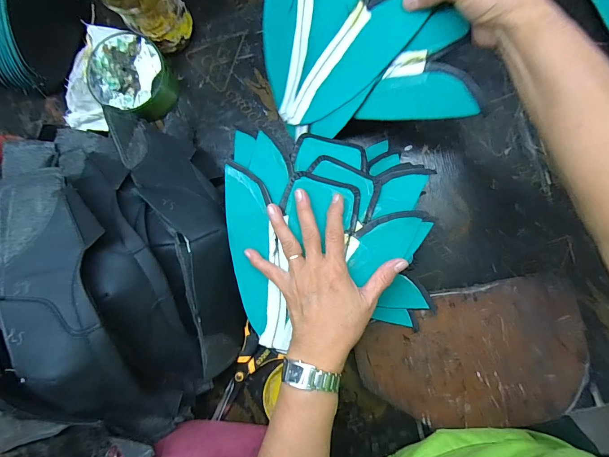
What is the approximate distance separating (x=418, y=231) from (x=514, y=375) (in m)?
0.221

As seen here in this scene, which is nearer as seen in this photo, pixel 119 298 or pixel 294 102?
pixel 119 298

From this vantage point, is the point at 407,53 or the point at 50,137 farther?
the point at 50,137

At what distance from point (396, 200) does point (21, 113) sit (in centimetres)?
54.9

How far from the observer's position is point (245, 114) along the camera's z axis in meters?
0.475

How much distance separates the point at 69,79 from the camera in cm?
47.0

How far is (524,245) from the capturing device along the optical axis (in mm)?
436

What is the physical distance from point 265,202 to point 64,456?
48.8cm

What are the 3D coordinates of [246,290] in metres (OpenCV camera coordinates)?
(-0.068, 0.072, 0.395)

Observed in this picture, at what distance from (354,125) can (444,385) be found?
1.160ft

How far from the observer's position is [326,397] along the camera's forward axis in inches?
12.42

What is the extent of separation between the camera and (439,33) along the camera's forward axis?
0.342 m

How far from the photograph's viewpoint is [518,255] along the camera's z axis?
0.436 meters

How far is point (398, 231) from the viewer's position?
0.370 meters

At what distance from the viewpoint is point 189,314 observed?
369 mm

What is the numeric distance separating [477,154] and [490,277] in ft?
0.531

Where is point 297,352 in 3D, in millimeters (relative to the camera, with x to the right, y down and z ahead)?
(-7, 121, 334)

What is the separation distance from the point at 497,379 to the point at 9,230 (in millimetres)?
548

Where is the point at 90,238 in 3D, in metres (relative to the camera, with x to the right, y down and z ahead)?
(-0.196, 0.009, 0.312)

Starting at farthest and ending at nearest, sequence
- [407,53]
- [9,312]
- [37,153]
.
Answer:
[37,153] → [407,53] → [9,312]

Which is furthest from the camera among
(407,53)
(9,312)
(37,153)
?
(37,153)

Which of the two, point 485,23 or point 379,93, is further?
point 379,93

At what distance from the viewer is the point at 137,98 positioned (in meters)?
0.435
